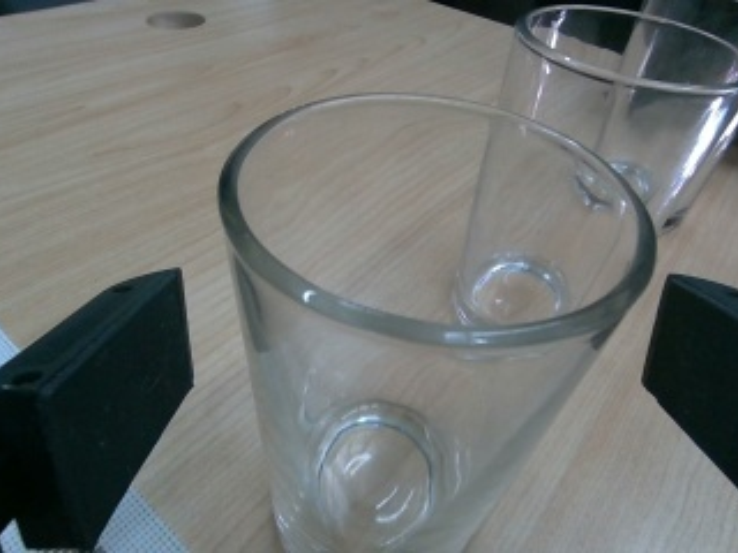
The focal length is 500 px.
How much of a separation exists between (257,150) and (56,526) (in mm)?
57

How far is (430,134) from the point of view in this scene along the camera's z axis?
0.364 feet

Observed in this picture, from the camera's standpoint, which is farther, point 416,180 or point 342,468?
point 416,180

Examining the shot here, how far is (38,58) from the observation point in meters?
0.354

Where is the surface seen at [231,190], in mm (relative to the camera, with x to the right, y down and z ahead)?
(-18, -11, 66)

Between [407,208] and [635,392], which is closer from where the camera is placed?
[407,208]

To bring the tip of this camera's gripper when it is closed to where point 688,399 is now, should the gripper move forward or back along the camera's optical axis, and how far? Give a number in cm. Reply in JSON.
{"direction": "back", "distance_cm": 3.1}

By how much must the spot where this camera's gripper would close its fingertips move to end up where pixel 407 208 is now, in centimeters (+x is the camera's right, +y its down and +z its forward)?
(-0.1, -2.5, 1.4)

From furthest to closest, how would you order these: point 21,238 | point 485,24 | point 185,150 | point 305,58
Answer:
point 485,24 → point 305,58 → point 185,150 → point 21,238

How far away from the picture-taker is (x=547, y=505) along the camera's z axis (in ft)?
0.501

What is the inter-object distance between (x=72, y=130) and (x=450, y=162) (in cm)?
26.3

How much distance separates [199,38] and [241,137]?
168 millimetres

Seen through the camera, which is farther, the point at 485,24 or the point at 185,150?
the point at 485,24

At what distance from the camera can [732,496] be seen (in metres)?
0.159

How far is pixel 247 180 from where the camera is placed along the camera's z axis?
7.5 cm

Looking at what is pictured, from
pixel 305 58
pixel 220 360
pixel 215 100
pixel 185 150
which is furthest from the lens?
pixel 305 58

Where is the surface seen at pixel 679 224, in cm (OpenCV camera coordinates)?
(16.4, -2.7, 26.3)

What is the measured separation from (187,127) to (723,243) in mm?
304

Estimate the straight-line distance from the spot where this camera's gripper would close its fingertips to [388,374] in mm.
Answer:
57

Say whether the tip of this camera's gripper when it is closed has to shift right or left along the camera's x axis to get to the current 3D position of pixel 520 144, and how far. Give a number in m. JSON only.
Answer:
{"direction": "right", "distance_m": 0.022}

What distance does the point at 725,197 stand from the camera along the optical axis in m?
0.289

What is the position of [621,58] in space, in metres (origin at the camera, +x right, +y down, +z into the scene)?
(0.080, -0.069, 0.156)

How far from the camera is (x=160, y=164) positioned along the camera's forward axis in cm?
27.0

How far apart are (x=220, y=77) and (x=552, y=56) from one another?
0.957 ft

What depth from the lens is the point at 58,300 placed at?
7.73 inches

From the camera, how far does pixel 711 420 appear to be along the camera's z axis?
0.077 metres
